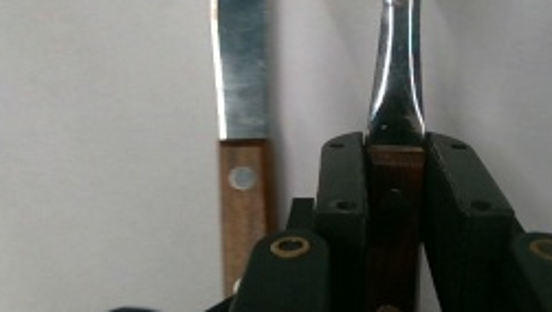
### How far apart, point to point, are the knife at [240, 47] and the fork at [396, 38]?
0.047 m.

### How far away does the spot at pixel [544, 161] sit from the point where this was shot?
0.116 m.

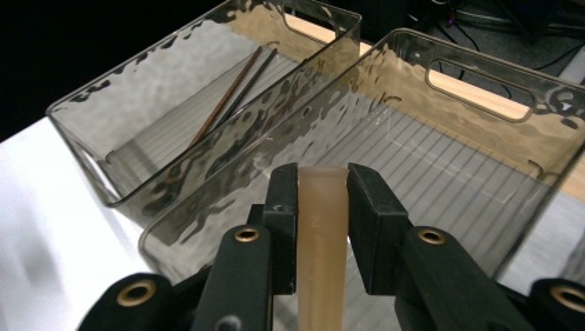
### How far apart, point to point, are the spot at pixel [480, 156] and the spot at pixel [511, 33]?
1.425 m.

### How far away does the spot at pixel [220, 68] sit from the point where this was shot?
0.371 m.

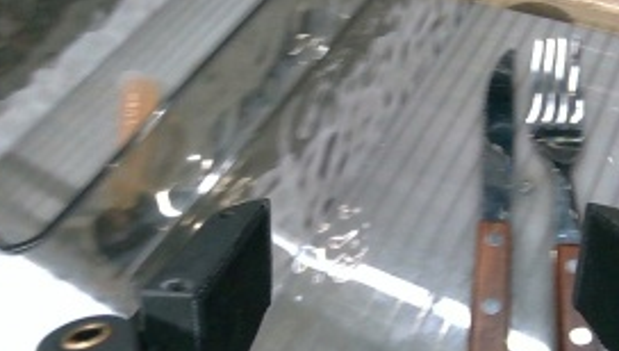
### How far apart, point to point, are the knife at [492, 265] and the fork at [556, 94]?
0.100 m.

### How far away does the fork at [556, 94] sit from the point where this was shot?
0.233 m.

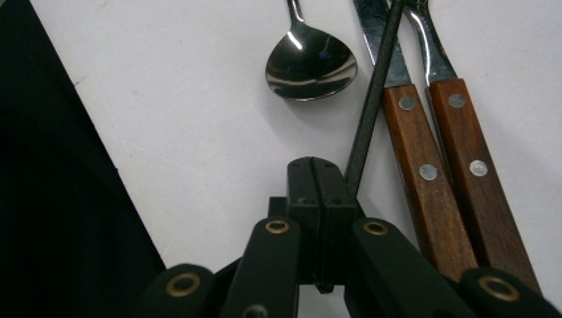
### How far apart, point to point, are the black chopstick at [374, 86] and the spot at pixel [464, 113]?
0.034 m.

### How far away does the spot at pixel [464, 113] sit from the point where this was shot?
0.105 m.

